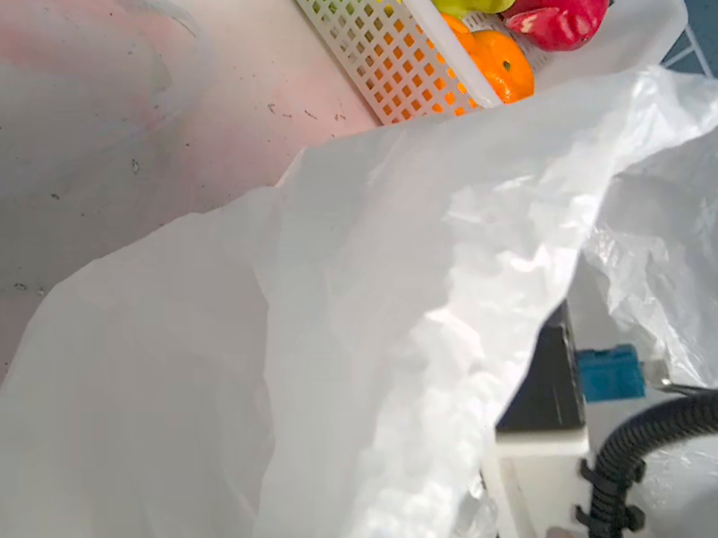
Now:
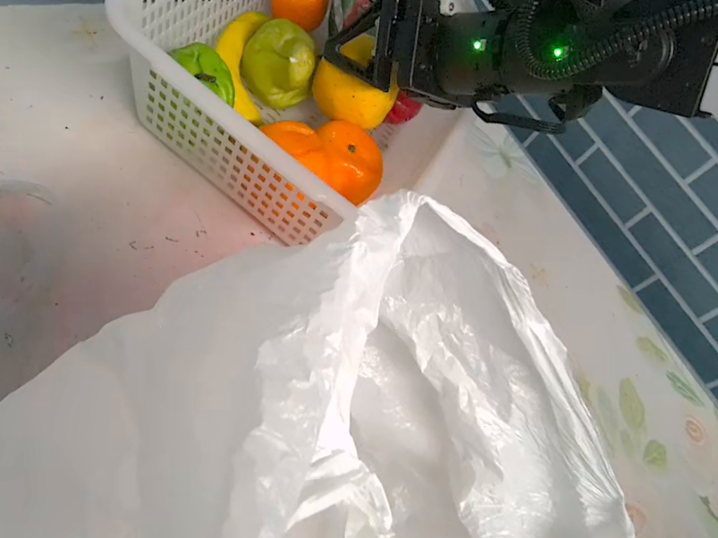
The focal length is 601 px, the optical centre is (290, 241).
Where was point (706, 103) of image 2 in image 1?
moved
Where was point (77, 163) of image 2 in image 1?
[226, 1]
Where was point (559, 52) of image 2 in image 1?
moved
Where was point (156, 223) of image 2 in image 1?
[297, 92]
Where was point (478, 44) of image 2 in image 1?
moved
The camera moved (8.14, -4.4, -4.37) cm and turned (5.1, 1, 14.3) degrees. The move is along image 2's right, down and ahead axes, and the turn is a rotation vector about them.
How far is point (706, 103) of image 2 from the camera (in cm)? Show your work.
Same point in image 1: it moved, so can't triangulate
Depth ≈ 33.0 cm
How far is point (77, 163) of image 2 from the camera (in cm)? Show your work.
Same point in image 1: (226, 1)
Lens distortion: small, but non-square pixels can throw off triangulation
Depth ≈ 46.4 cm
